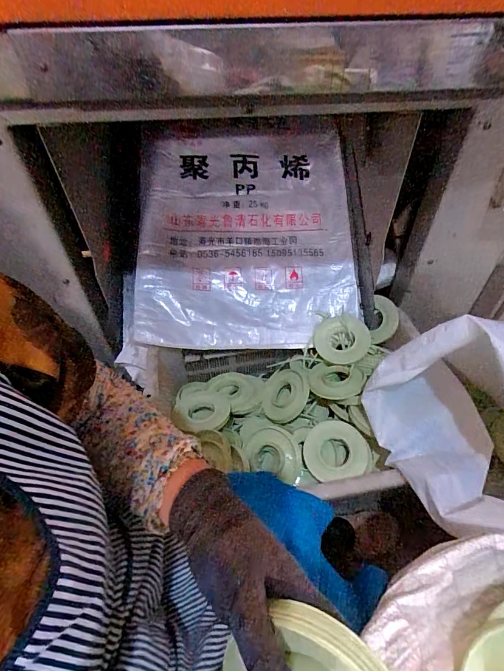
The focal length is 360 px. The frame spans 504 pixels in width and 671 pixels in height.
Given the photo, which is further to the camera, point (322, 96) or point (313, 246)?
point (313, 246)

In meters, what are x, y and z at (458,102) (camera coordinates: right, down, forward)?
(0.316, -0.356, 0.539)

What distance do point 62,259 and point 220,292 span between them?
1.190 ft

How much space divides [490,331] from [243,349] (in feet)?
1.712

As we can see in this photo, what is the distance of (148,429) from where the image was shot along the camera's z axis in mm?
361

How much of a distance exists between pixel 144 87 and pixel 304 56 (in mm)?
226

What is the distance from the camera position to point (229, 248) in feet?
3.074

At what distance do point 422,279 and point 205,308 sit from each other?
532 millimetres

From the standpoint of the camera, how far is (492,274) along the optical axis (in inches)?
31.86

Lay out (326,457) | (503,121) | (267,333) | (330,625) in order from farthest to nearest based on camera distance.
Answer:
(267,333)
(326,457)
(503,121)
(330,625)

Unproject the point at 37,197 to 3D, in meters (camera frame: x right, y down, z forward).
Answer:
(-0.392, -0.253, 0.657)

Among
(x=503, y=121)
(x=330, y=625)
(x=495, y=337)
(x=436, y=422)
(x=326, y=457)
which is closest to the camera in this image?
(x=330, y=625)

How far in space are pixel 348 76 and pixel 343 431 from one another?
2.065 feet

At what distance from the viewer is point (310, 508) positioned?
539mm

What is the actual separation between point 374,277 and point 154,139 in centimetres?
68.3

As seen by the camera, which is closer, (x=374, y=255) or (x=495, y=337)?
(x=495, y=337)

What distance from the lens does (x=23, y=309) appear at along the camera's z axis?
0.249 metres

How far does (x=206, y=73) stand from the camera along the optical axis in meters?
0.461

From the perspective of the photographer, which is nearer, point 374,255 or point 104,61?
point 104,61

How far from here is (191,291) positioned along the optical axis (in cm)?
91.4

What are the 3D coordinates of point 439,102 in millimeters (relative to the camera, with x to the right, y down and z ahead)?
(285, -353, 535)

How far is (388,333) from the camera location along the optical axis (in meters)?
0.882

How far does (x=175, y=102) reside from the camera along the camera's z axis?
51.7cm
